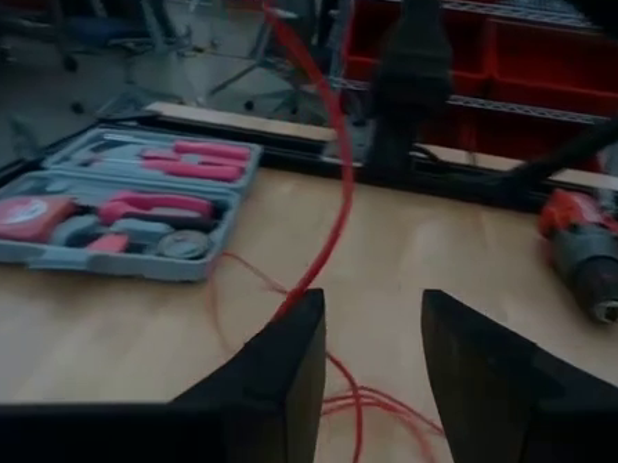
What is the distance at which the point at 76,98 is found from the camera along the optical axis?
3200mm

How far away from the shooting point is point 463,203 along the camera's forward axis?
1.714 ft

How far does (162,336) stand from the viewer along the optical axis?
0.31 meters

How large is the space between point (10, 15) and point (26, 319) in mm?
4065

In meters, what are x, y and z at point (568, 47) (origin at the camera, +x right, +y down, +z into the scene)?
(1.046, -0.741, 1.733)

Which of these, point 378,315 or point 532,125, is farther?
point 532,125

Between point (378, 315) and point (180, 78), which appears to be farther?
point (180, 78)

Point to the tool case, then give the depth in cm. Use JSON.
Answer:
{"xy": [109, 221], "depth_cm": 39.5}

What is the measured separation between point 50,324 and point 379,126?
1.246 ft

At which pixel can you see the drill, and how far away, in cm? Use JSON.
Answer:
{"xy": [607, 256], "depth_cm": 35.5}

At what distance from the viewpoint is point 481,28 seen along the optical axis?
5.787 feet

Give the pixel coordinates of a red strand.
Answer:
[346,199]

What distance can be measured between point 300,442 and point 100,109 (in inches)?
133.09

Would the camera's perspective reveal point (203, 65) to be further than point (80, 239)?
Yes

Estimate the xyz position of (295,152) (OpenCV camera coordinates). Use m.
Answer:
(-0.016, -0.098, 0.559)

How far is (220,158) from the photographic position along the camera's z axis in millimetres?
521

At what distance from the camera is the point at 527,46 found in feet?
5.77

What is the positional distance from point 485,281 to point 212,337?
240mm

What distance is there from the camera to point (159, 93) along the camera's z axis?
329.0 centimetres

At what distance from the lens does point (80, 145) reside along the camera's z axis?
511 mm
